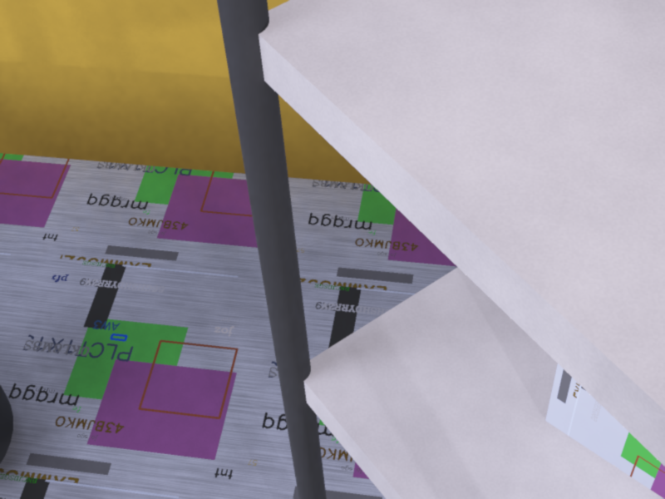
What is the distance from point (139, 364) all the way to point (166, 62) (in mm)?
356

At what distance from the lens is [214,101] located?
0.95m

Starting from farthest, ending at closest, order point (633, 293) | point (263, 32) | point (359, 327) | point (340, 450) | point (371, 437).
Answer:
point (359, 327)
point (340, 450)
point (371, 437)
point (263, 32)
point (633, 293)

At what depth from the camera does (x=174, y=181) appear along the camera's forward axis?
2.482ft

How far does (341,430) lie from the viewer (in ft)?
1.35

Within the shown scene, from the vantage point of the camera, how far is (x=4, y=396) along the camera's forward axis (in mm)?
627

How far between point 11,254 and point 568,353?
0.56 metres

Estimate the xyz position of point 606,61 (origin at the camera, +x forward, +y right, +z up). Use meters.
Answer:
(0.271, 0.070, 0.048)

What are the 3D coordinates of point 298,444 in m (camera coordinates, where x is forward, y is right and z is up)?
(0.459, -0.015, -0.085)

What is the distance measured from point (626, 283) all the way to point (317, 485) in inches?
11.53

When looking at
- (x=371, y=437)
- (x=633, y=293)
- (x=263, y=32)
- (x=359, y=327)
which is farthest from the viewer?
(x=359, y=327)

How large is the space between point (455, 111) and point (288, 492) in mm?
383

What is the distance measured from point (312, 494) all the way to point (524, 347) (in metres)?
0.14

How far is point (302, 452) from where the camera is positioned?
1.522 feet

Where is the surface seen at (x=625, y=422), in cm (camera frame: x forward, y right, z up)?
(22.2, 6.2, -3.6)

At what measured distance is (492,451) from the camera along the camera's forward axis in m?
0.40

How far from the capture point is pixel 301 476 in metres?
0.48

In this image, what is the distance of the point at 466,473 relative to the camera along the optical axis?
0.39 meters

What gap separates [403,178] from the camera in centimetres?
25.3

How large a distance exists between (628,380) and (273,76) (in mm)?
131

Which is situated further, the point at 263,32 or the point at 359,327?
the point at 359,327

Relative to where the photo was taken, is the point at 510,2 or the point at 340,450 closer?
the point at 510,2

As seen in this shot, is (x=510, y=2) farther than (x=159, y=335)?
No
